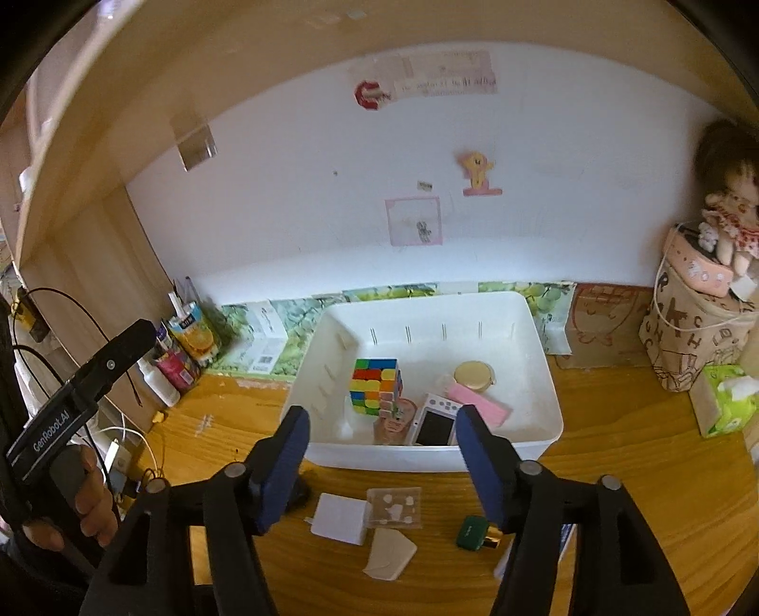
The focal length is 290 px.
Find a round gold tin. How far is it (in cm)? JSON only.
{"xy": [475, 375], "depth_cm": 39.8}
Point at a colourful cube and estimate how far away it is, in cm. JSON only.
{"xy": [375, 385], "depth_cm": 34.9}
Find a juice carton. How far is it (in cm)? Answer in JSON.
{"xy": [197, 339], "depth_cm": 52.1}
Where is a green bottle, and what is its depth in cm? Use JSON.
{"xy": [475, 533], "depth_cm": 22.7}
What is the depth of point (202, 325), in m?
0.53
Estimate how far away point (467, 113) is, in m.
0.26
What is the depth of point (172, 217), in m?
0.42
